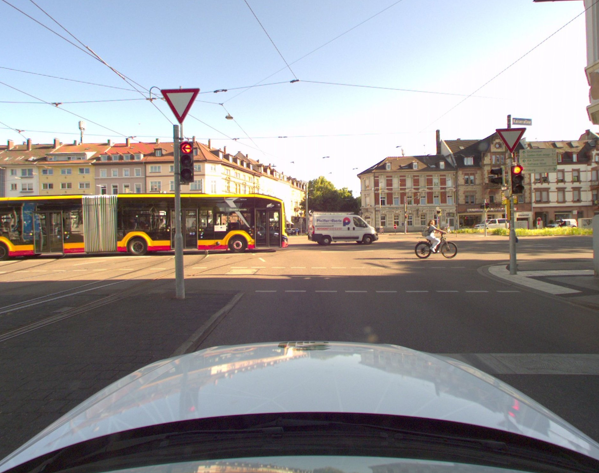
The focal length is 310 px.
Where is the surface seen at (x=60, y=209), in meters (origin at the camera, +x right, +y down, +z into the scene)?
(-12.18, -1.38, 15.72)

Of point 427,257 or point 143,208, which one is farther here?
point 143,208

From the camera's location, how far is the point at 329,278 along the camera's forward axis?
344 inches

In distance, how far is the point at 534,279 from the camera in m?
8.04

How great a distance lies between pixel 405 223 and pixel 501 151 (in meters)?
23.3

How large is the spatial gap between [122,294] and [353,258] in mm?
9001

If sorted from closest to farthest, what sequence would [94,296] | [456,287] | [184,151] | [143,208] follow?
[184,151], [94,296], [456,287], [143,208]

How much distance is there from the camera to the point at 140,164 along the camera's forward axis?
5782cm

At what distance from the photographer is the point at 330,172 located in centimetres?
2358

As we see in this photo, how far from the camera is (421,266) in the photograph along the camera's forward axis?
433 inches

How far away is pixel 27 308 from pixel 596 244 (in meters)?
12.6

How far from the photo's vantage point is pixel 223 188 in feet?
198

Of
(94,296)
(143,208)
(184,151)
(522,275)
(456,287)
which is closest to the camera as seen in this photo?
(184,151)

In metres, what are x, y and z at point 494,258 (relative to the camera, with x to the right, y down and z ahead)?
(8.27, 0.89, 13.22)

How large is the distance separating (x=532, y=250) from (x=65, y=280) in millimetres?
20097

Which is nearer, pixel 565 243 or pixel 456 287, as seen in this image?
pixel 456 287

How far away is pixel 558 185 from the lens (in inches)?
2227

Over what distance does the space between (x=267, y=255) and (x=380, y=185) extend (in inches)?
1829

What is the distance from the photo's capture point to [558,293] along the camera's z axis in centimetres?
662

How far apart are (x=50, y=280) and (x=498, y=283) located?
483 inches

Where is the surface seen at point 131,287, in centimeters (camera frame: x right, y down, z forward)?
(-412, 122, 762)

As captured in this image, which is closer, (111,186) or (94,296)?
(94,296)

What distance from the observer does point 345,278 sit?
8.69 metres
